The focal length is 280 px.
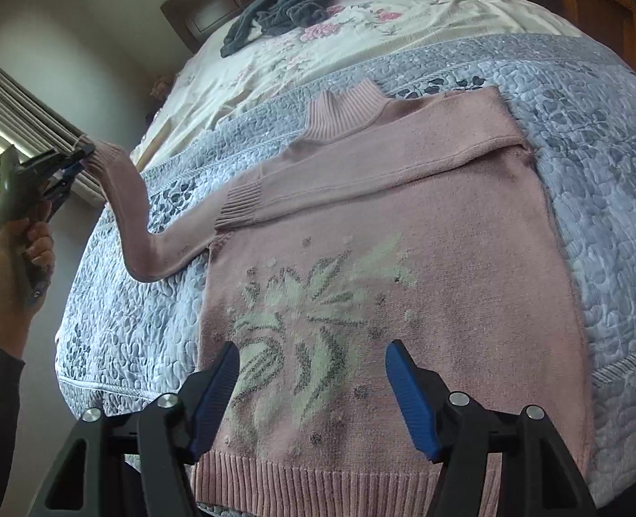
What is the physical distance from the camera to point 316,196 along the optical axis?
37.8 cm

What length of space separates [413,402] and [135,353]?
481 millimetres

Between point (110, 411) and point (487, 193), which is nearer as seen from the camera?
point (487, 193)

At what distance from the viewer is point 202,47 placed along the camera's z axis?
1155 millimetres

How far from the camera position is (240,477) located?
0.784ft

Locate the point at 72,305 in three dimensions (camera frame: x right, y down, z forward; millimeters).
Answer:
(-727, 129, 583)

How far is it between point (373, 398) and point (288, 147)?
1.359 feet

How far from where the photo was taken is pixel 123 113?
4.463 feet

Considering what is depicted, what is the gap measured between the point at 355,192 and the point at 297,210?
0.279 feet

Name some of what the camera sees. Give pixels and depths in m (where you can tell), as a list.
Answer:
- sleeve [134, 216]
- blue-grey quilt [604, 153]
- floral sheet [349, 38]: 0.623 m
- pink knit sweater [384, 307]: 0.257 m
- grey garment [285, 11]

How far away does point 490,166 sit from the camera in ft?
0.851

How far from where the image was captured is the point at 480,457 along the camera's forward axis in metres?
0.048

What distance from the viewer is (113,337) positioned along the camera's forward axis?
42.5 centimetres

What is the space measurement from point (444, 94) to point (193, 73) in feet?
4.292

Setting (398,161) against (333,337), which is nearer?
(333,337)

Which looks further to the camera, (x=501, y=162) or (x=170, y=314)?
(x=170, y=314)

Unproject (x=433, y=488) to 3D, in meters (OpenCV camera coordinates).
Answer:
(0.100, 0.193, 0.162)

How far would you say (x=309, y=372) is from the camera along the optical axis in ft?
0.846
